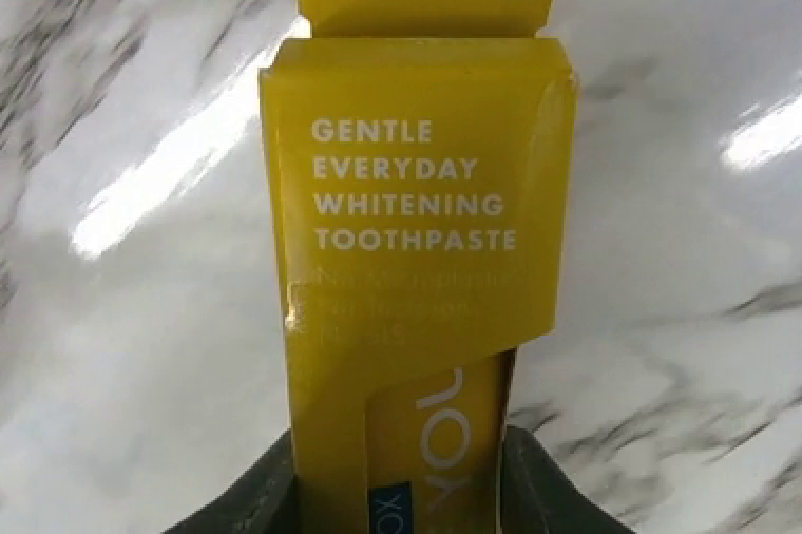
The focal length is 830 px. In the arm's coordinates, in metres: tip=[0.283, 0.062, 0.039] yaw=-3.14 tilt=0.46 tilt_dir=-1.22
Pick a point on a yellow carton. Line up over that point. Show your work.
Yellow carton: at (423, 112)
Where the gripper would land: (410, 449)
Offset right in the image ≈ 0.008 m
Offset up in the image ≈ 0.064 m
Image right, in the arm's axes = (cos(yaw), sin(yaw)) = (cos(-3.14), sin(-3.14)) = (-1.000, -0.002)
Image up, in the arm's axes = (-sin(yaw), cos(yaw)) = (0.002, -1.000)
Move = offset right × image right + offset up × image up = 0.008 × (-1.000, -0.002) + 0.064 × (0.002, -1.000) = (-0.008, -0.064) m
Target = tip + move = (0.283, 0.062) + (-0.008, -0.064) = (0.275, -0.002) m
Length of the move = √((-0.008)² + (-0.064)²) = 0.064 m
Lined up to begin with (within 0.02 m)? 0.064 ≥ 0.02, so no
